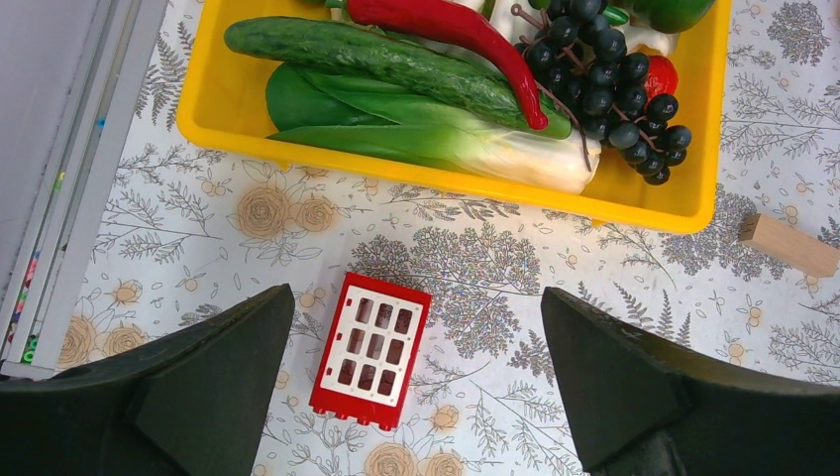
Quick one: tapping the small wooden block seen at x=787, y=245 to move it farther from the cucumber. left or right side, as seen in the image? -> left
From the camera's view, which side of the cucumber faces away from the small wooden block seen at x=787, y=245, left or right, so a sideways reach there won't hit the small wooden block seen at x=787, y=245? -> left
